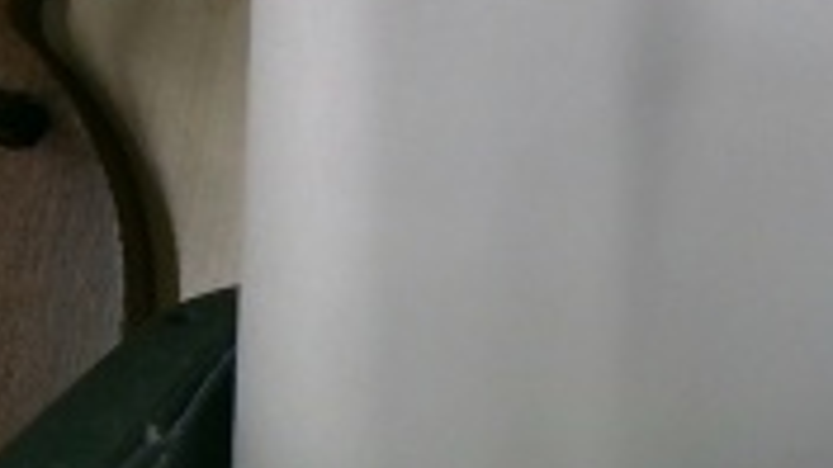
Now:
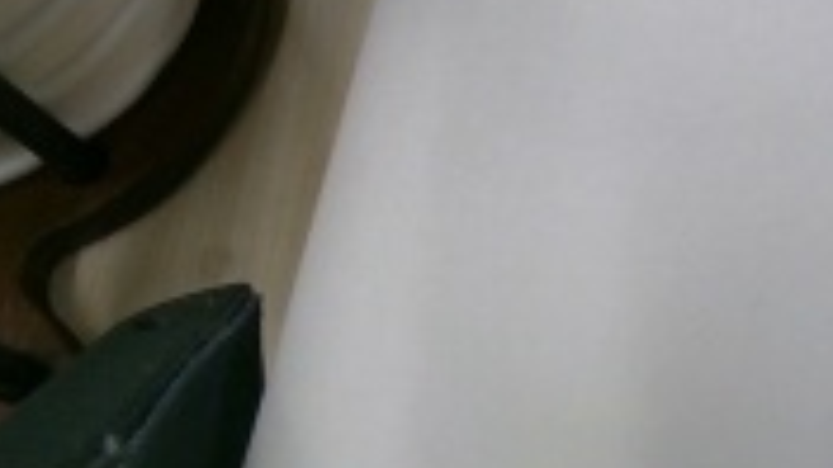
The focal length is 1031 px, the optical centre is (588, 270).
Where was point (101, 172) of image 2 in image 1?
out of view
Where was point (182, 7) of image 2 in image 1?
out of view
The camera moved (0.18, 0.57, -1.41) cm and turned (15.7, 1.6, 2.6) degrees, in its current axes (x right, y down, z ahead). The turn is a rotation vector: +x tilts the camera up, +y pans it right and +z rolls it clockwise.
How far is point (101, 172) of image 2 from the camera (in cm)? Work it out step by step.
In image 1: out of view, so can't triangulate
Estimated depth: about 17.5 cm
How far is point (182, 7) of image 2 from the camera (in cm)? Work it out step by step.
In image 1: out of view, so can't triangulate
Estimated depth: about 17.9 cm
